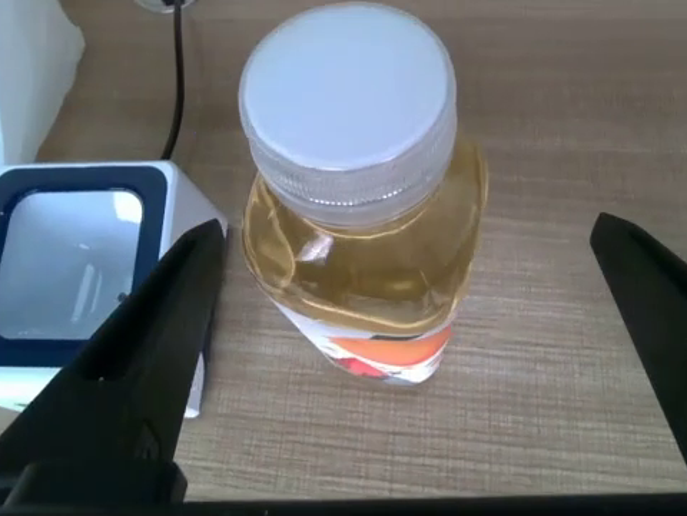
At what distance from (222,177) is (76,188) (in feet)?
0.28

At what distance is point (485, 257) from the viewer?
0.827ft

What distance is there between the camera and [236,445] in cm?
23.3

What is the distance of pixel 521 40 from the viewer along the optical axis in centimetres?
30.3

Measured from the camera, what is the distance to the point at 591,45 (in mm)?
295

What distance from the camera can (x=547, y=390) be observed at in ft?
0.74

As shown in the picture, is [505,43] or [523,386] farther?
[505,43]

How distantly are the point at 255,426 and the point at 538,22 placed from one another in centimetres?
31.1

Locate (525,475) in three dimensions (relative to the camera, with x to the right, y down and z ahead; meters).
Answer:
(0.086, 0.102, 0.213)

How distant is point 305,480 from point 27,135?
248mm

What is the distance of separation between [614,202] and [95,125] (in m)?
0.33

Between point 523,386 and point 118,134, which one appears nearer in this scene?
point 523,386

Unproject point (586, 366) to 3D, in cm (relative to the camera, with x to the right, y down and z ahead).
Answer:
(12.2, 5.4, 22.6)

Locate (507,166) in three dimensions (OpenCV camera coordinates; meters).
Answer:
(0.098, -0.054, 0.271)

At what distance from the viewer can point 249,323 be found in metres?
0.25

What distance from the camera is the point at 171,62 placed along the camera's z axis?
33.2 cm

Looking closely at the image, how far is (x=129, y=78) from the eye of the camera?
1.084ft

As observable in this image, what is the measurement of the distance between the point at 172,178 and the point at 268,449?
0.14 meters

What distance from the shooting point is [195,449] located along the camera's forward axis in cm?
23.4

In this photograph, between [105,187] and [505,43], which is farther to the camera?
[505,43]

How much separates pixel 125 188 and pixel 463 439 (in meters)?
0.20
